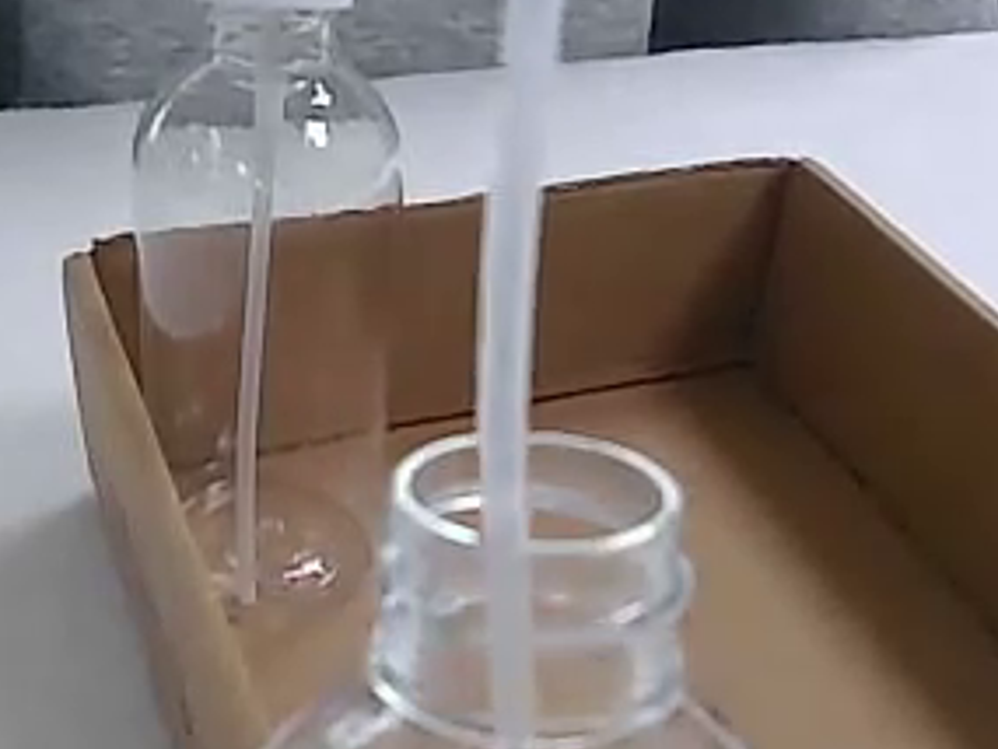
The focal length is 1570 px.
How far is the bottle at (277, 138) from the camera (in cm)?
25.1
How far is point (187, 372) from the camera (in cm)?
26.7
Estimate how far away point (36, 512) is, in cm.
32.0
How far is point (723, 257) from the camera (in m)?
0.348
